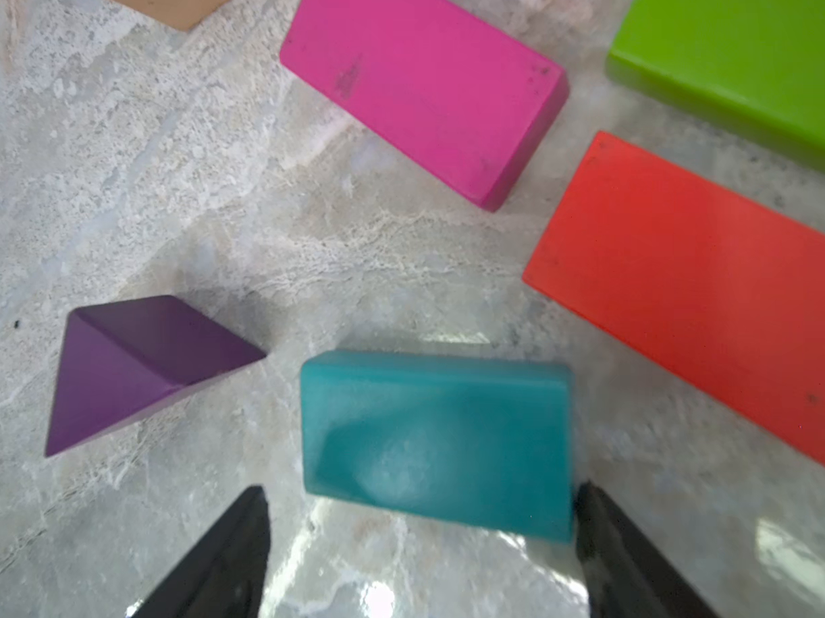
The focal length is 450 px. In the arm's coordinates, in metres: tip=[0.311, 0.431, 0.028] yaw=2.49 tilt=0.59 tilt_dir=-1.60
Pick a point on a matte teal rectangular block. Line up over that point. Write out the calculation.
Matte teal rectangular block: pixel (441, 438)
Spot straight below the gripper: (432, 510)
Error right in the image ≈ 0.003 m
Error up in the image ≈ 0.015 m
Image right, in the arm's axes = (cos(yaw), sin(yaw)) = (cos(2.49), sin(2.49)) = (-0.795, 0.606)
Image up, in the arm's axes = (-sin(yaw), cos(yaw)) = (-0.606, -0.795)
Move = error right × image right + error up × image up = 0.003 × (-0.795, 0.606) + 0.015 × (-0.606, -0.795) = (-0.011, -0.010) m
New position = tip + move = (0.311, 0.431) + (-0.011, -0.010) = (0.300, 0.421) m
Distance to move = √((-0.011)² + (-0.010)²) = 0.015 m
Lined up before the move (within 0.02 m)? 0.015 < 0.02, so yes
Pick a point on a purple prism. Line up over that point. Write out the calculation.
Purple prism: pixel (144, 350)
Spot straight below the gripper: (432, 510)
Error right in the image ≈ -0.070 m
Error up in the image ≈ 0.027 m
Image right, in the arm's axes = (cos(yaw), sin(yaw)) = (cos(2.49), sin(2.49)) = (-0.795, 0.606)
Image up, in the arm's axes = (-sin(yaw), cos(yaw)) = (-0.606, -0.795)
Move = error right × image right + error up × image up = -0.070 × (-0.795, 0.606) + 0.027 × (-0.606, -0.795) = (0.039, -0.064) m
New position = tip + move = (0.311, 0.431) + (0.039, -0.064) = (0.350, 0.367) m
Distance to move = √(0.039² + (-0.064)²) = 0.075 m
Lined up before the move (within 0.02 m)? 0.075 ≥ 0.02, so no
